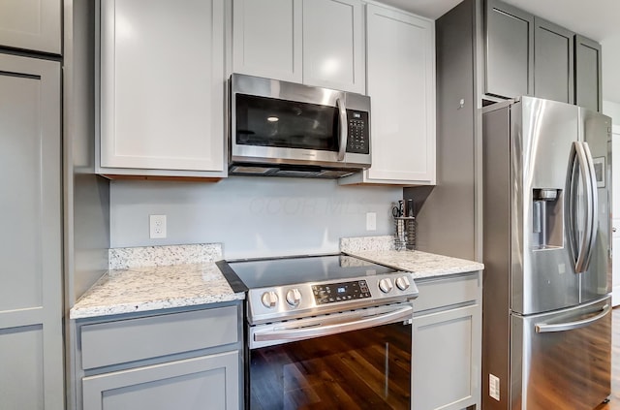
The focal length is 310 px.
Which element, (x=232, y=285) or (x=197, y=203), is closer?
(x=232, y=285)

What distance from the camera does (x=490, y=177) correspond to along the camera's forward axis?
168cm

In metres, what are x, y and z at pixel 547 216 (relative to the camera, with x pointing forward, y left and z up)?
(1.70, -1.31, -0.06)

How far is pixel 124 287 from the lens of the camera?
119 centimetres

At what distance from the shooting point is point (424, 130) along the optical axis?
192 centimetres

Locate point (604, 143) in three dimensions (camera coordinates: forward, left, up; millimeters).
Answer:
(1846, -1752, 364)

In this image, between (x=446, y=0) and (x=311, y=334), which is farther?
(x=446, y=0)

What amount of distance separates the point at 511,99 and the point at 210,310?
1818 mm

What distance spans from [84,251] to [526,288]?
196 centimetres

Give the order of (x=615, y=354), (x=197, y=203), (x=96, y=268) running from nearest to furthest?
(x=96, y=268) < (x=197, y=203) < (x=615, y=354)

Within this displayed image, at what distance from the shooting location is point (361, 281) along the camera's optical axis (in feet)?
4.40

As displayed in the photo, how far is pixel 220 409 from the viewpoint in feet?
3.67

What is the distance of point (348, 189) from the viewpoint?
2080 mm

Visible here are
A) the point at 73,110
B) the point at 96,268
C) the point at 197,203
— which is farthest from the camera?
the point at 197,203

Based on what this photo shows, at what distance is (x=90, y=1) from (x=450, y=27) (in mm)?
1863

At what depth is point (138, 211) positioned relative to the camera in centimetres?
159

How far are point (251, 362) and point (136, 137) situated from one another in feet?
3.33

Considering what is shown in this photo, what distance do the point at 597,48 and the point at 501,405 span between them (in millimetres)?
2504

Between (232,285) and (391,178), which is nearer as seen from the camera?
(232,285)

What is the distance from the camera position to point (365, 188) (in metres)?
2.14

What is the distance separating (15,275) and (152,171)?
1.91ft

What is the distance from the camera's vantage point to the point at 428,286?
5.08ft

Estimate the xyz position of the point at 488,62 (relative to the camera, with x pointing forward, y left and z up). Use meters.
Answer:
(1.75, -1.01, 0.80)
